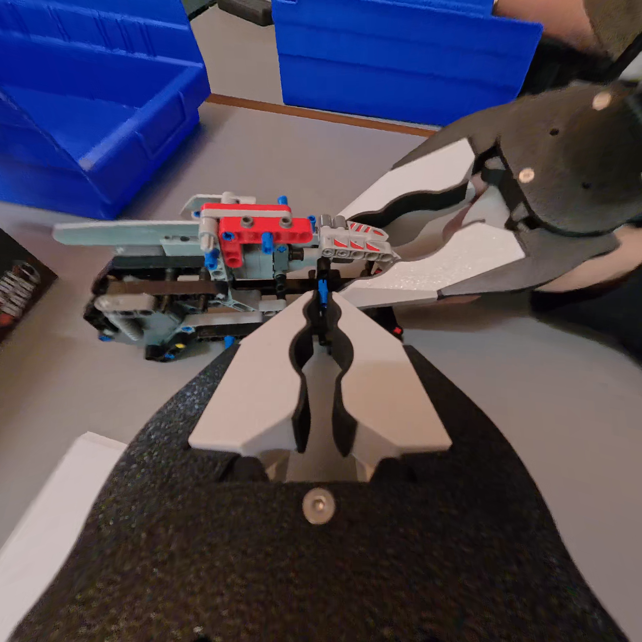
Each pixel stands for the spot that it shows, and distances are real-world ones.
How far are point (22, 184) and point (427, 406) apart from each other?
0.321 m

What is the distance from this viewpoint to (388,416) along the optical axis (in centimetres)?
7.1

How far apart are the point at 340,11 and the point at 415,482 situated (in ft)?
1.352

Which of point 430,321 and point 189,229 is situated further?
point 430,321

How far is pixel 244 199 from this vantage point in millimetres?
122

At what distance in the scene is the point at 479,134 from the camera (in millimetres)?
139

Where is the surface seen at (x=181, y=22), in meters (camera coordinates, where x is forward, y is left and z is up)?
(0.260, 0.135, 0.289)

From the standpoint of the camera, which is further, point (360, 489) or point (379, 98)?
point (379, 98)

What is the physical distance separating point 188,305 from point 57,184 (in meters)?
0.170

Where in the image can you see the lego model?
[208,271]

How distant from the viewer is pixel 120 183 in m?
0.213

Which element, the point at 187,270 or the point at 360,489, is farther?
the point at 187,270

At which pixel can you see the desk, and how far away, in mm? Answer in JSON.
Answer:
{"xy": [521, 399], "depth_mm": 177}

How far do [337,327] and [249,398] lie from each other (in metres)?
0.044

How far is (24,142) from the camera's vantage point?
0.171m

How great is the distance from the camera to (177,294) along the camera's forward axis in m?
0.131

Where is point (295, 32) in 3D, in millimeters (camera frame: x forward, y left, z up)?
(294, 28, 316)

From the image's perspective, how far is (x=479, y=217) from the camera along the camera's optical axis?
154mm

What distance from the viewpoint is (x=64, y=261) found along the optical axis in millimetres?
210
